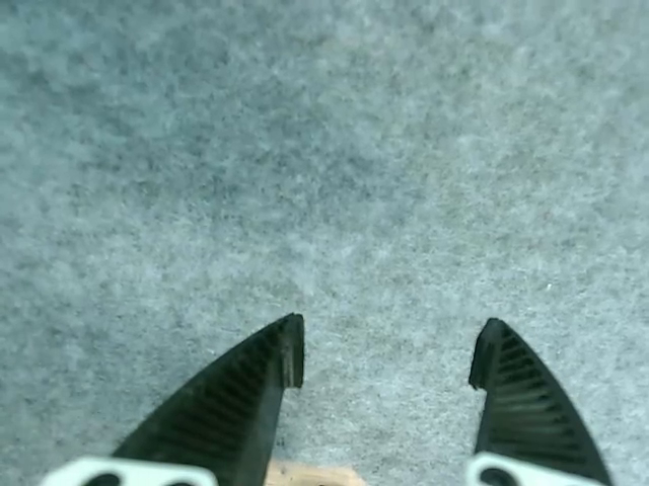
From the camera, how far is point (510, 254) in cm?
approx. 15.5 cm
How far does point (57, 204) lie from the point of view of this shot in cm?
approx. 14.7 cm
Q: distance between point (376, 380) and point (42, 314) in cm?
approx. 12.0 cm
Tell me the distance from the camera to point (608, 186). (Unit: cm)
approx. 14.6 cm
Compute the depth of point (281, 471) in camera coordinates. (Unit: cm)
approx. 18.0 cm
Distance from camera to point (42, 314): does it exceed 6 cm?
yes
